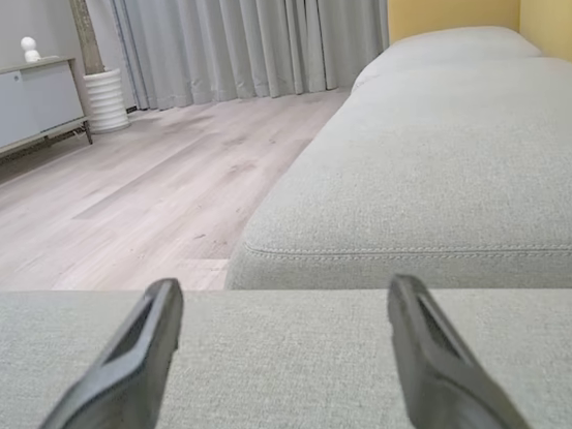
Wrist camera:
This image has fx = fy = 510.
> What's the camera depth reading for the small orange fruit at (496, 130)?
not in this picture
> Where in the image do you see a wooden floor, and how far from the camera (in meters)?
(132, 191), 1.94m
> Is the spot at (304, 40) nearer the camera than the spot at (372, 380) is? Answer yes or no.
no
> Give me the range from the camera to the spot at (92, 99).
3.11m
